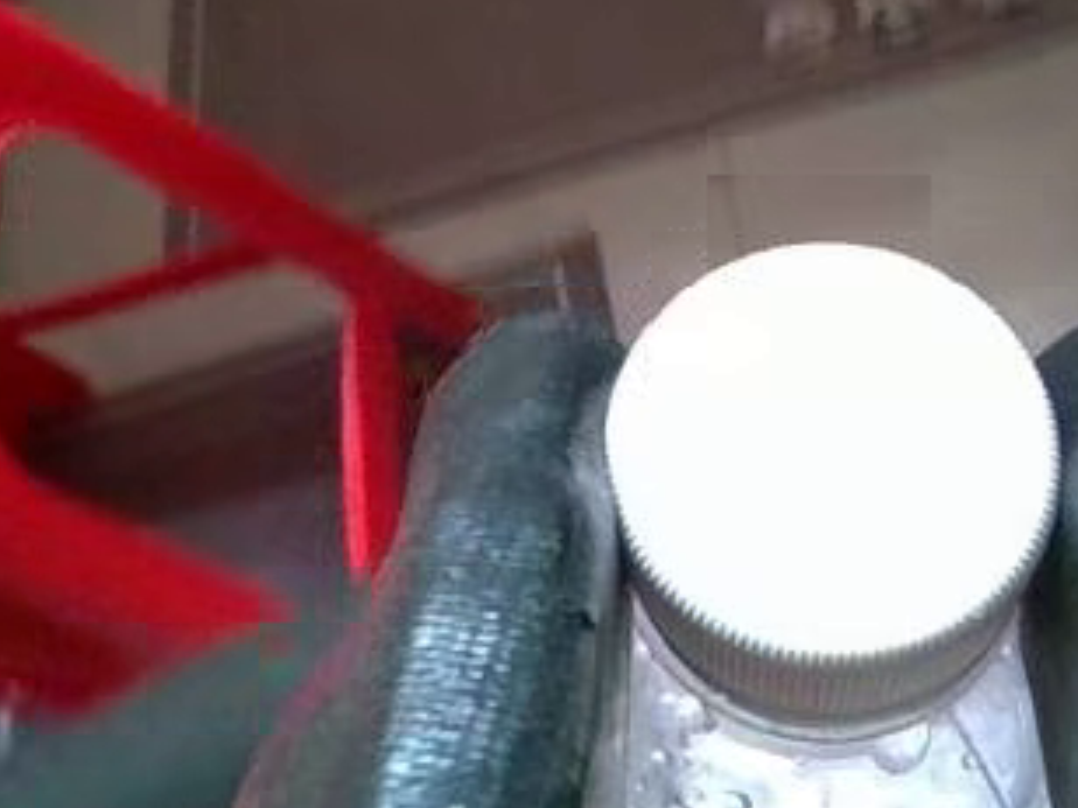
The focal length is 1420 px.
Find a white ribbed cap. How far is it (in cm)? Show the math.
Position in the image: (827, 421)
Opposite edges: (831, 246), (831, 722)
Size in pixels = 722 - 246 = 476 px
True size ~ 2.9 cm
Depth = focal length * true size / size in pixels = 1420 * 2.9 / 476 = 8.7 cm
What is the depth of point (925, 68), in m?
0.90
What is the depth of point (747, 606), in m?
0.08
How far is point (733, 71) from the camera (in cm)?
93.0
